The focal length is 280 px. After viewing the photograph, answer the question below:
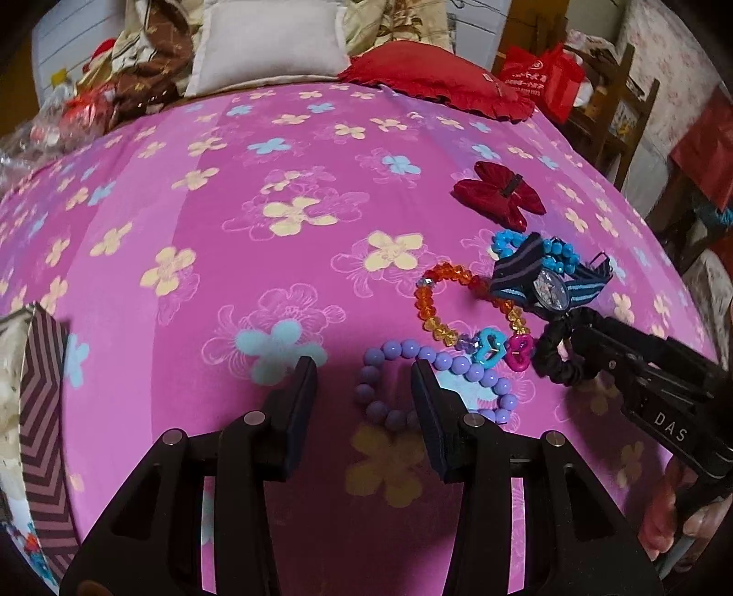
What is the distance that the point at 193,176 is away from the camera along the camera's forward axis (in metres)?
0.205

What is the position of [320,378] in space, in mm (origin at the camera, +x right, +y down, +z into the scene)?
(-20, 37, 127)

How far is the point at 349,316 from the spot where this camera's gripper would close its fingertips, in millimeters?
31

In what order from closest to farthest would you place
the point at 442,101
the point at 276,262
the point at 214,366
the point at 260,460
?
1. the point at 260,460
2. the point at 214,366
3. the point at 276,262
4. the point at 442,101

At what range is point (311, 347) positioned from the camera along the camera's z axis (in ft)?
0.441

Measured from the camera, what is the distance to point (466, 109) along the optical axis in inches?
15.25

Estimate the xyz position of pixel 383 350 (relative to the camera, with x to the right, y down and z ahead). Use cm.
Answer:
(1.0, 2.5, 13.4)

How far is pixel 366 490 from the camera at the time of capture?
100 millimetres

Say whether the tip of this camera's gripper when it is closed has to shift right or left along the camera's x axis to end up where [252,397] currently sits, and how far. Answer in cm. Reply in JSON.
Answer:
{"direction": "left", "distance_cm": 5.0}

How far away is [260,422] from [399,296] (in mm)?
104

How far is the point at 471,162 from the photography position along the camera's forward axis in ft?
0.876

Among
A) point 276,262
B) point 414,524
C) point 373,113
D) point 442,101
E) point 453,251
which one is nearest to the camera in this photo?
point 414,524

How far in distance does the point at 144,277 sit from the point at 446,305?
0.191 m

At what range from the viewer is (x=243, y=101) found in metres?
0.327

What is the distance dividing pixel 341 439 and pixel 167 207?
0.213m

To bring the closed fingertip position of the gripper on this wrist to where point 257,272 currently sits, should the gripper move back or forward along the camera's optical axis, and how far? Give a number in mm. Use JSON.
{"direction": "forward", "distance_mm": 25}

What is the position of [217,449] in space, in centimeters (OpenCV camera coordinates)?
(-4.4, 4.5, 6.8)

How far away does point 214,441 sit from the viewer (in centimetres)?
7.1

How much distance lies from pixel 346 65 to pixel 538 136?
0.476 m

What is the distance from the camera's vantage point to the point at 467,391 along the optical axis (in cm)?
13.0

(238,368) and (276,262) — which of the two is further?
(276,262)

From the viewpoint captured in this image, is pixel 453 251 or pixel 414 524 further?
pixel 453 251

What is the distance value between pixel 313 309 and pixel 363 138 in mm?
213

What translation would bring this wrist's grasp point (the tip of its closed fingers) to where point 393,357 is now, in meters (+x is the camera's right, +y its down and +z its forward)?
(0.015, -0.007, 0.003)

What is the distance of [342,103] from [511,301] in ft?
1.153

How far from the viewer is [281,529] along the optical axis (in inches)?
3.37

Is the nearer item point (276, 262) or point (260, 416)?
point (260, 416)
